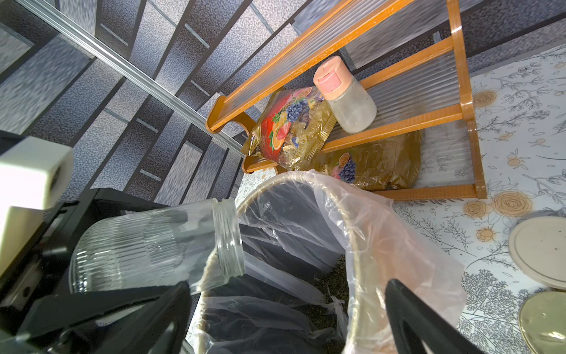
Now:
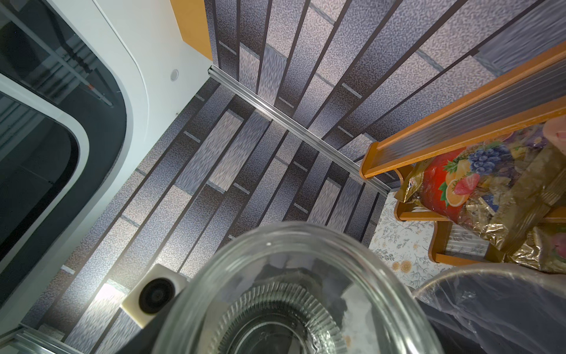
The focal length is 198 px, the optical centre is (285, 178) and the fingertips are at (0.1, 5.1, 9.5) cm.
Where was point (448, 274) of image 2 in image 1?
[254, 193]
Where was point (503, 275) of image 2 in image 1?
[283, 181]
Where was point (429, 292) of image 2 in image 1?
[242, 212]
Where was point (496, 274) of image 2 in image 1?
[279, 182]
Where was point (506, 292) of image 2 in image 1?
[288, 197]
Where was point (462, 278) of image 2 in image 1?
[261, 193]
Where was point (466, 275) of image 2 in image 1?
[263, 190]
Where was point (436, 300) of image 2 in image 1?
[246, 217]
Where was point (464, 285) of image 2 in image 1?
[263, 199]
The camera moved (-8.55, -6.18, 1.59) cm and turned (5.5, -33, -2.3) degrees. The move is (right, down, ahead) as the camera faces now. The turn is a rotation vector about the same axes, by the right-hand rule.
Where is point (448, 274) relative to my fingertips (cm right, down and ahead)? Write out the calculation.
In image 1: (254, 193)
Lens distortion: small
With the camera's turn undone = (254, 193) rotated by (-5.5, 33, 2.3) degrees = (373, 216)
Parallax in x = 373 - 448 = -75 px
Pixels from centre = 373 - 285 = 88 px
Depth = (focal length · move right - pixels from centre · move ahead) / parallax = (198 · (-8.55) - 88 · 1.59) / (-75) = (-1692.9 - 139.92) / (-75) = -1832.82 / (-75) = 24.4 cm
Right of the camera ≈ 20.1 cm
Down from the camera ≈ 11.1 cm
From the fingertips = (right, down, depth) - fingertips = (20.1, 11.1, 24.4) - (0.1, 5.1, 9.5) = (20.0, 6.0, 14.9) cm
Between the fingers? no
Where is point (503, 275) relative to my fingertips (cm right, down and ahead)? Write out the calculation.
In image 1: (283, 181)
Lens distortion: small
With the camera's turn undone = (283, 181) rotated by (-5.5, 33, 2.3) degrees = (411, 206)
Parallax in x = 411 - 503 = -92 px
Pixels from centre = 411 - 285 = 126 px
Depth = (focal length · move right - pixels from centre · move ahead) / parallax = (198 · (-8.55) - 126 · 1.59) / (-92) = (-1692.9 - 200.34) / (-92) = -1893.24 / (-92) = 20.6 cm
Right of the camera ≈ 22.7 cm
Down from the camera ≈ 9.4 cm
From the fingertips = (right, down, depth) - fingertips = (22.7, 9.4, 20.6) - (0.1, 5.1, 9.5) = (22.6, 4.3, 11.1) cm
Between the fingers? no
